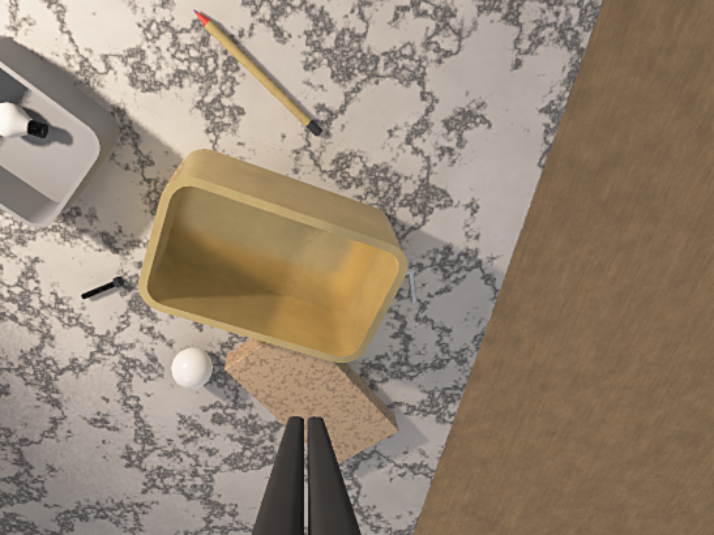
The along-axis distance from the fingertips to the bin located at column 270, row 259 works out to 34.7cm.
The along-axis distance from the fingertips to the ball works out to 33.2cm.
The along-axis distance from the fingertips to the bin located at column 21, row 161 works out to 32.4cm.
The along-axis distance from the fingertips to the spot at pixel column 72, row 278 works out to 34.9cm.
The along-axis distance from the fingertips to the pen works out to 31.3cm.
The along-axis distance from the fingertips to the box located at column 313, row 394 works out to 35.4cm.
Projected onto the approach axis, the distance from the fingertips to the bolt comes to 34.4cm.
